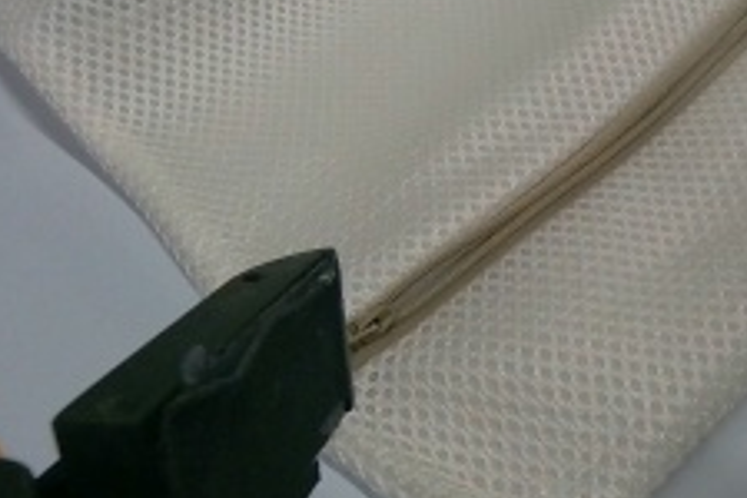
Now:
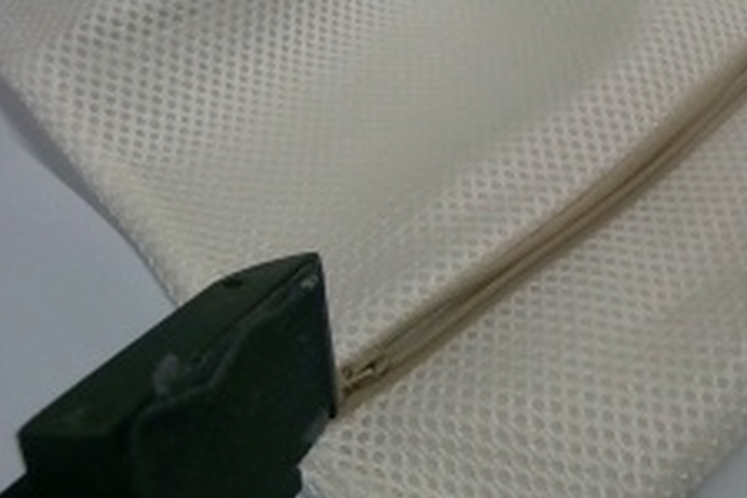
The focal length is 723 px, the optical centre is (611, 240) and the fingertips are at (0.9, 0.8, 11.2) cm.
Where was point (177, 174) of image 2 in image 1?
[179, 140]
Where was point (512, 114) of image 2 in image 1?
[512, 64]
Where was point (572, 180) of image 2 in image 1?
[575, 129]
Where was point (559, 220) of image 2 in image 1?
[562, 170]
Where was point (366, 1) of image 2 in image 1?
out of view
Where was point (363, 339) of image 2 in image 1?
[368, 296]
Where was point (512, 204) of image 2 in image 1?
[515, 155]
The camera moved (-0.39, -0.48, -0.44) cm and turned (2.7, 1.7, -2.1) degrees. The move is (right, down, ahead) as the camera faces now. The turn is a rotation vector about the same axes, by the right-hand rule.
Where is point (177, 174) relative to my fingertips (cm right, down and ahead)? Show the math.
In image 1: (179, 140)
Lens distortion: small
Without the rotation = (179, 140) rotated by (-2.7, -1.7, 2.1) degrees = (155, 157)
Shift in x = 155 - 177 = -22 px
Pixels from centre = 155 - 611 = -456 px
Depth = (focal length * move right - pixels from centre * move ahead) / shift = (723 * (-0.39) - (-456) * (-0.44)) / (-22) = (-281.97 - 200.64) / (-22) = -482.61 / (-22) = 21.9 cm
Right of the camera = (x - centre x) * depth / focal length = (177 - 611) * 21.9 / 723 = -13.1 cm
Down from the camera = (y - centre y) * depth / focal length = (174 - 240) * 21.9 / 723 = -2.0 cm
From the fingertips = (right, down, depth) - fingertips = (-13.1, -2.0, 21.9) - (0.9, 0.8, 11.2) = (-14.0, -2.8, 10.7) cm
If I closed now, would that point be between the fingertips? no
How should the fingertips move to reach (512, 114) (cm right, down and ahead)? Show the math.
In image 1: (512, 64)
Lens distortion: small
Without the rotation = (512, 64) rotated by (-2.7, -1.7, 2.1) degrees = (497, 95)
Shift in y = 95 - 114 = -19 px
Pixels from centre = 95 - 240 = -145 px
Depth = (focal length * move down - pixels from centre * move ahead) / shift = (723 * (-0.48) - (-145) * (-0.44)) / (-19) = (-347.04 - 63.8) / (-19) = -410.84 / (-19) = 21.6 cm
Right of the camera = (x - centre x) * depth / focal length = (512 - 611) * 21.6 / 723 = -3.0 cm
Down from the camera = (y - centre y) * depth / focal length = (114 - 240) * 21.6 / 723 = -3.8 cm
From the fingertips = (right, down, depth) - fingertips = (-3.0, -3.8, 21.6) - (0.9, 0.8, 11.2) = (-3.9, -4.6, 10.4) cm
If I closed now, would that point be between the fingertips? no
